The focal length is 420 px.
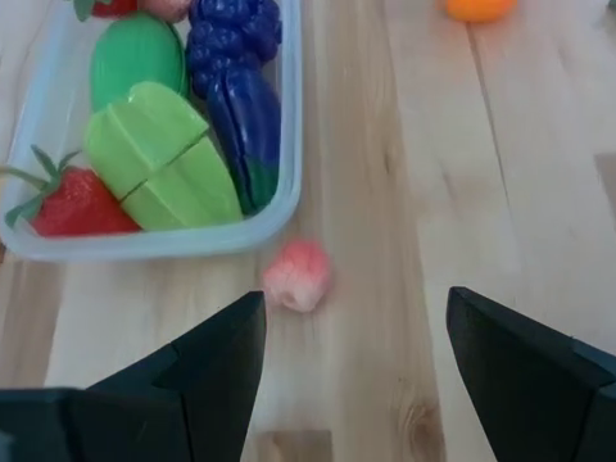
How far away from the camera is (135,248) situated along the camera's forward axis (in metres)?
0.152

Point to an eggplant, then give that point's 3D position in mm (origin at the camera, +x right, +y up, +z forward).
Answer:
(245,128), at (-28, 46, 189)

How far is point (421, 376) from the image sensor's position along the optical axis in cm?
16.9

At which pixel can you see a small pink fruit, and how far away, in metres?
[297,276], 0.170 metres

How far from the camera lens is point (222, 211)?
18.0cm

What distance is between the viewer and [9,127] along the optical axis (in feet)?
0.838

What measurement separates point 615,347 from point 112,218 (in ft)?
0.689

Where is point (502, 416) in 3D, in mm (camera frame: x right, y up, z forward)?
(38, -36, 79)

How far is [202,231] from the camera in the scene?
0.489ft

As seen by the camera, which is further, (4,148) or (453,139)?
(4,148)

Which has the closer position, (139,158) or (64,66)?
(139,158)

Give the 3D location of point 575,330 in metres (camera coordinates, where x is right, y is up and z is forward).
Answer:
(0.110, -0.041, 0.167)

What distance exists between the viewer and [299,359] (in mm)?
179

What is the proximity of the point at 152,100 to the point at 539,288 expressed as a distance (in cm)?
17.9

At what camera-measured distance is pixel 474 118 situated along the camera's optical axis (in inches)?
8.35

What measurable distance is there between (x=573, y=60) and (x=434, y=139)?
0.290 ft

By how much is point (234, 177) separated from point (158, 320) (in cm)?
7.5

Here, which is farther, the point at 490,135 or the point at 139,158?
the point at 490,135

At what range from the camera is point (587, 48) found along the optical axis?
0.719 ft
